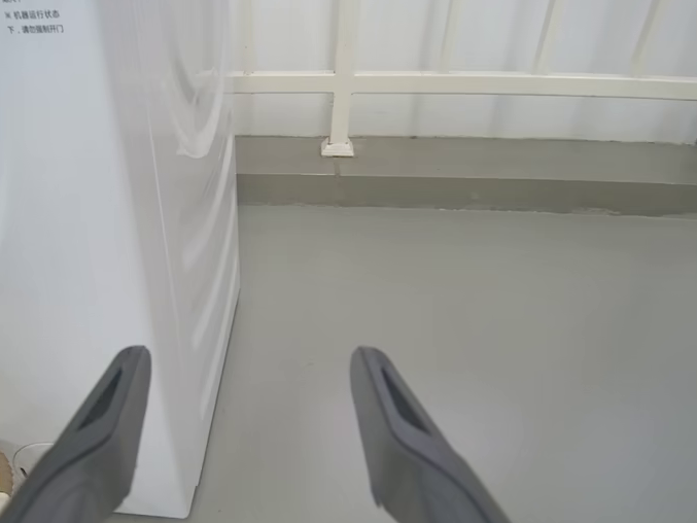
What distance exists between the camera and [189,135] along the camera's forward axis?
37.0 cm

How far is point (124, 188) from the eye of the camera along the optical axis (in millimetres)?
250

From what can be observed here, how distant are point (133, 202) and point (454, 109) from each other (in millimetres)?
863

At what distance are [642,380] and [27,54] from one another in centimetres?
70.0

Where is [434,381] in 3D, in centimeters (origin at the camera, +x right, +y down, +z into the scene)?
(9.4, 14.1, 63.1)

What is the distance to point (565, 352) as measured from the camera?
693 mm

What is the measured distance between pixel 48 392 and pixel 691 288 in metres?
0.85

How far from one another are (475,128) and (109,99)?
0.91 metres

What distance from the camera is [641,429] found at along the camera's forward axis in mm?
599

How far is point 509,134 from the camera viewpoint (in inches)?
42.00

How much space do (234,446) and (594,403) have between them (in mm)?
401

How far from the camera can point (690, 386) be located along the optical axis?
2.163ft

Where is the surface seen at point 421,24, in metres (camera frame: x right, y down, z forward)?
(0.115, -0.408, 0.924)

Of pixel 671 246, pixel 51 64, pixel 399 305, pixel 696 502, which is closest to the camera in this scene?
pixel 51 64

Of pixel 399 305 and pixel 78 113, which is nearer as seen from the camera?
pixel 78 113

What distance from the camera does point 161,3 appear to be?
0.29 m

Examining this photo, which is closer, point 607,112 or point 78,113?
point 78,113

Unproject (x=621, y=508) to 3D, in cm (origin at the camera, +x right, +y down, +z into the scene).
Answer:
(24.3, 22.5, 51.5)

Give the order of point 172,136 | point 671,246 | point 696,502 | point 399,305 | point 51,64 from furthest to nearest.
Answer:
1. point 671,246
2. point 399,305
3. point 696,502
4. point 172,136
5. point 51,64

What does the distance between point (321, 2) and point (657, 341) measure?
700mm

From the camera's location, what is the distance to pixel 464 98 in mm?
1017

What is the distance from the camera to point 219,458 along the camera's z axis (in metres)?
0.50
